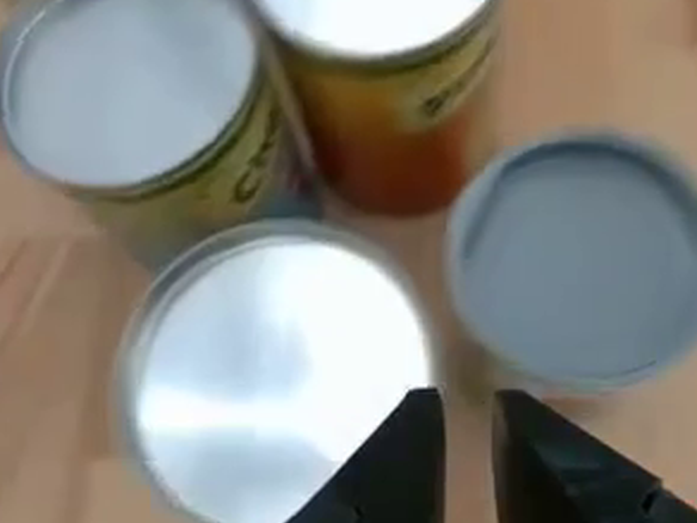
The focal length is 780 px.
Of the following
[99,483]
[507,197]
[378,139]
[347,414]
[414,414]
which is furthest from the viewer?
[99,483]

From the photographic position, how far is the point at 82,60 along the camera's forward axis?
19.2 cm

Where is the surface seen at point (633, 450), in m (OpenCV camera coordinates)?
(0.091, 0.060, 0.237)

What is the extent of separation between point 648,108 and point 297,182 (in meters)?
0.131

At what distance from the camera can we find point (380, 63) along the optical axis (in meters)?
0.186

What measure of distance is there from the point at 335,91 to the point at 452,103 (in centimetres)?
3.5

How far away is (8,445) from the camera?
264mm

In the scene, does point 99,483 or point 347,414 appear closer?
point 347,414

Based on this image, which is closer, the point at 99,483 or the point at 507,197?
the point at 507,197

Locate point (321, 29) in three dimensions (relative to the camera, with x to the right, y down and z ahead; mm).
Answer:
(-6, -55, 185)

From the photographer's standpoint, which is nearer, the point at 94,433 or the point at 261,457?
the point at 261,457

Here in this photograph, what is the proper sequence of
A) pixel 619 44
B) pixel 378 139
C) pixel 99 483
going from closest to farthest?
pixel 378 139 → pixel 99 483 → pixel 619 44

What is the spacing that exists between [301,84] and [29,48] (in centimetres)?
6.7

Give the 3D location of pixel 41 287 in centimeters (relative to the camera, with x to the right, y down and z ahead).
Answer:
(-10.8, 1.0, 28.1)

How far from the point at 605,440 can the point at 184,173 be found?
15.3cm

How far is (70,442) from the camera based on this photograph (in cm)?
26.2

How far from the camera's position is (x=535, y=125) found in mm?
276

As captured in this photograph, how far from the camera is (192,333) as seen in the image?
0.532 feet

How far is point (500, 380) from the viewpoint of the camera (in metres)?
0.243

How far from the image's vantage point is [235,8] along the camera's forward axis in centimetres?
18.8

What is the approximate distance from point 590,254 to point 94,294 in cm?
17.7

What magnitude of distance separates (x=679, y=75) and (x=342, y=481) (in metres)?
0.251

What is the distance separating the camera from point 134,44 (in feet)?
0.629
